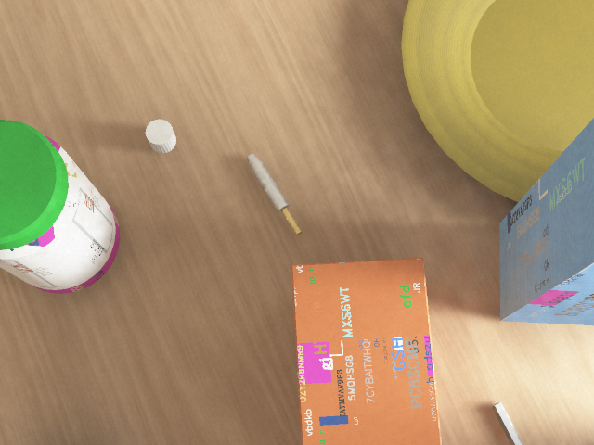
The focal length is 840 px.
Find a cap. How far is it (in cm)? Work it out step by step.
Position in the image: (161, 135)
Opposite edges: (154, 121), (167, 151)
Size in the image = √((167 − 154)² + (151 − 121)²) = 33 px
Actual size ≈ 2.0 cm
Depth = focal length × actual size ÷ size in the image = 840 × 2.0 ÷ 33 = 50.9 cm
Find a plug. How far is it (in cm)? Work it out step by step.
Position in the image: (272, 190)
Opposite edges: (249, 154), (299, 234)
Size in the image = √((299 − 249)² + (234 − 154)²) = 94 px
Actual size ≈ 5.6 cm
Depth = focal length × actual size ÷ size in the image = 840 × 5.6 ÷ 94 = 50.0 cm
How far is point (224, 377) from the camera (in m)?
0.47
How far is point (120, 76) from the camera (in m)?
0.52
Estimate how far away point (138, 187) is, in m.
0.50
